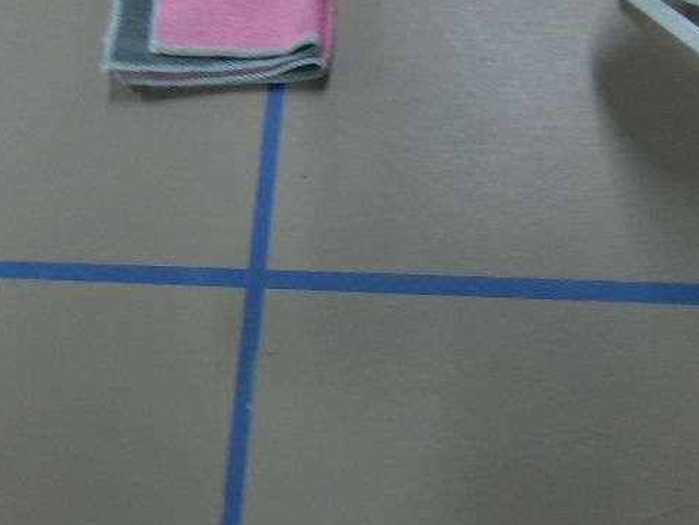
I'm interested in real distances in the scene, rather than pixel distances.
distance from the point at <222, 127> to the point at <253, 59> is roughly 4.2 cm
The point at <253, 59> appears at a camera distance of 36.8 cm.
Between the point at <229, 511> and the point at <222, 127>, the object deeper in the scene is the point at <222, 127>.
